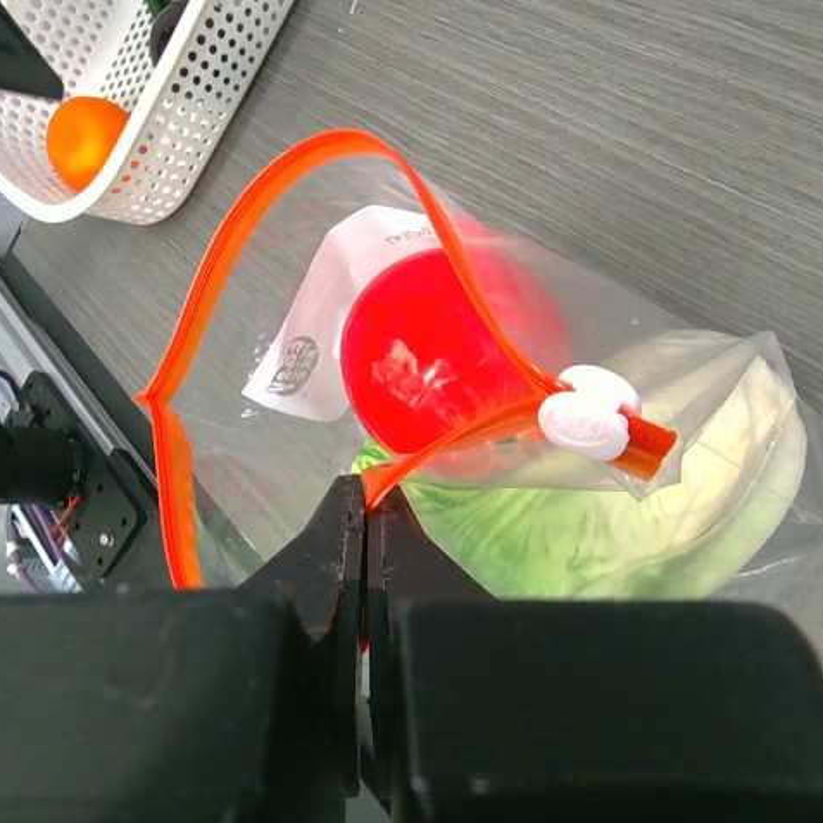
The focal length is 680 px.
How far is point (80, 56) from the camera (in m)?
0.591
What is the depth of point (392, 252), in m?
0.234
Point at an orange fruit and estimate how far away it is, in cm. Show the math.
Pixel: (87, 125)
Edge pixels: (60, 174), (101, 99)
Size in the image = √((101 - 60)² + (174 - 99)²) = 85 px
True size ≈ 6.6 cm
Distance from the camera = focal length · true size / size in the image = 680 · 6.6 / 85 = 52.8 cm
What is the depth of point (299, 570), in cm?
9.1
